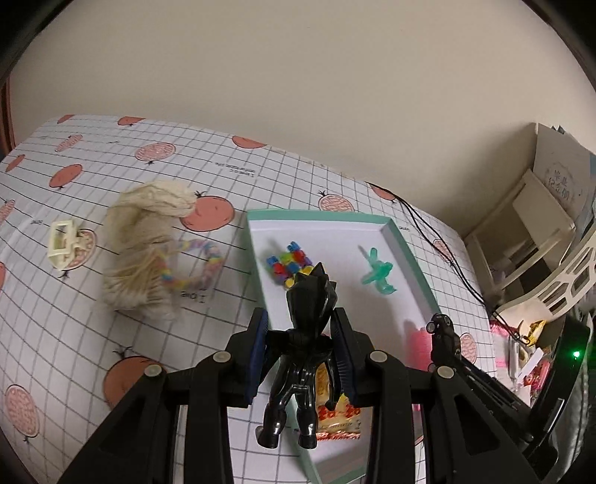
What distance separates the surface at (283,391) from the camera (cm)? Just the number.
9.6

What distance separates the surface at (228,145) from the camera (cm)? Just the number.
35.2

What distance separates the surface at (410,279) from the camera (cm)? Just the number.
30.8

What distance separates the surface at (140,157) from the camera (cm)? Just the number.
26.1

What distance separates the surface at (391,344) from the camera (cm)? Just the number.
23.8

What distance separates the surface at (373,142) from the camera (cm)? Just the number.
39.0

